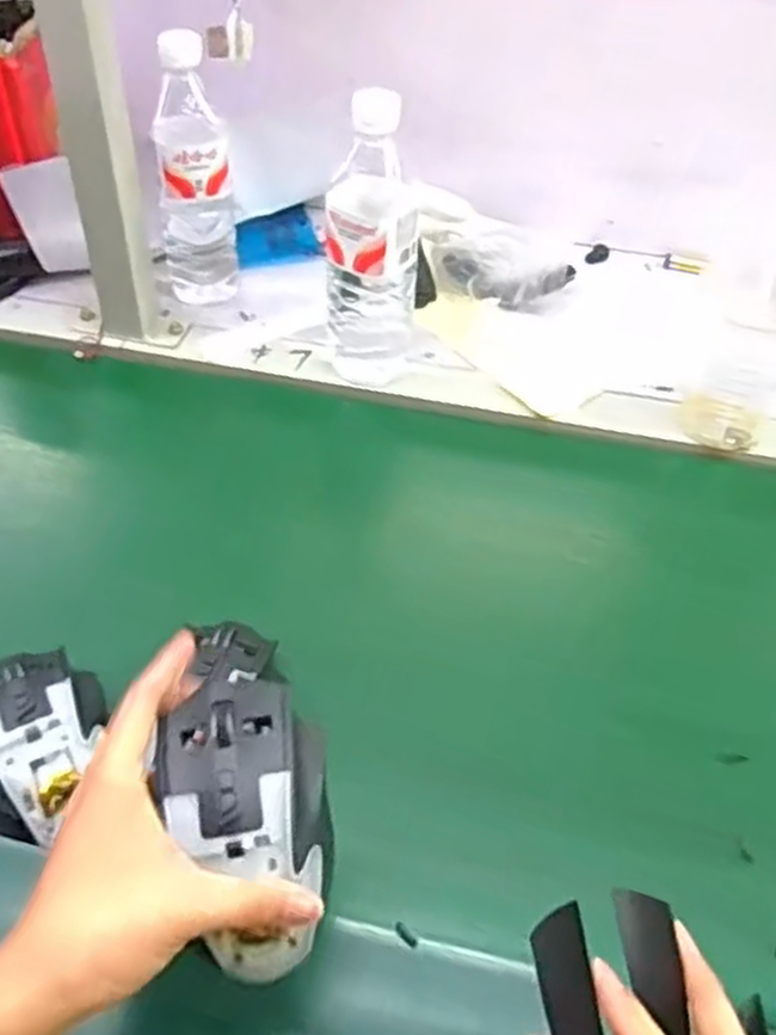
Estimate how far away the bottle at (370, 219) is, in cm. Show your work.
Endpoints: (374, 86), (374, 387)
True span ~ 23.0 cm
Apparent span = 387 - 86 = 301 px
Focal length ~ 900 px
Distance = focal length * true span / apparent span = 900 * 23.0 / 301 = 68.8 cm
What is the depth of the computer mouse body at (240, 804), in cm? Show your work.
Endpoints: (222, 623), (260, 984)
True span ~ 15.5 cm
Apparent span = sqrt((260 - 222)**2 + (984 - 623)**2) = 363 px
Distance = focal length * true span / apparent span = 900 * 15.5 / 363 = 38.4 cm
